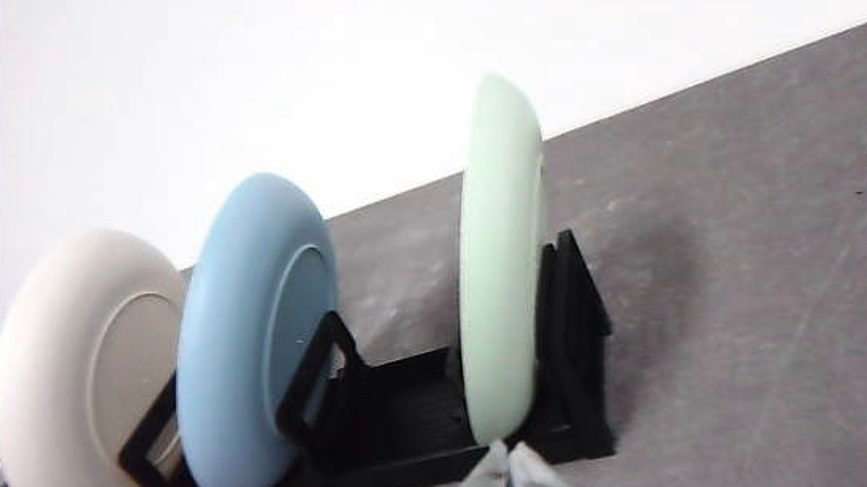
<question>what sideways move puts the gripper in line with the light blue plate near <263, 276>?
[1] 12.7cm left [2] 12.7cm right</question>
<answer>[1]</answer>
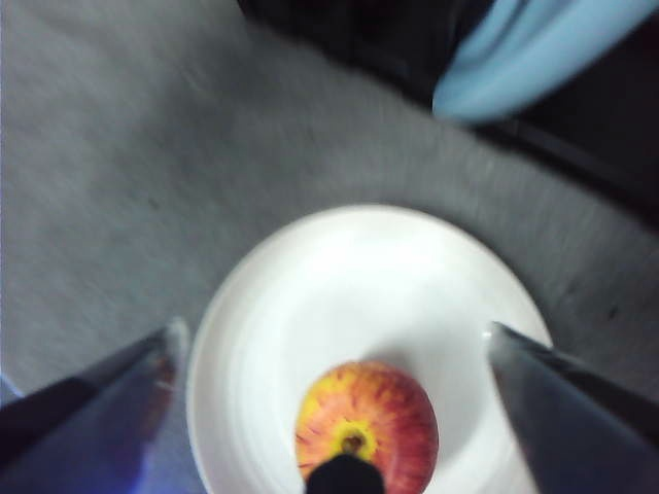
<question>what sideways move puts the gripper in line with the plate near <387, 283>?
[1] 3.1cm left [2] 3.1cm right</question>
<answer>[2]</answer>
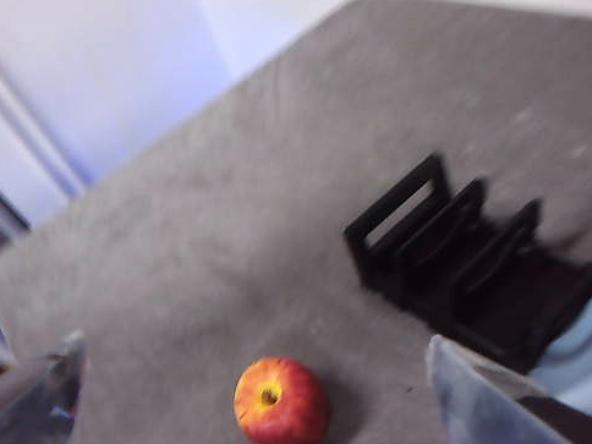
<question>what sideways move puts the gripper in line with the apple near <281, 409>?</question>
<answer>1.6cm right.</answer>
